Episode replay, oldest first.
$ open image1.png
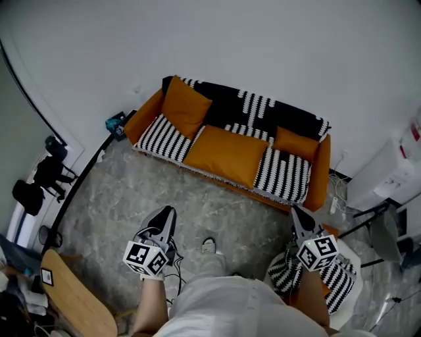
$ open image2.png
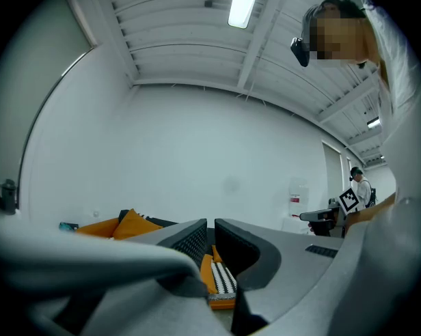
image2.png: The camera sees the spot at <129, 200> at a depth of 1.05 meters.
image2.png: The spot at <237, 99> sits 1.56 meters from the camera.
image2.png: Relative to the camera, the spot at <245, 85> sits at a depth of 1.39 meters.
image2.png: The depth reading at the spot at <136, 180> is 1.11 meters.
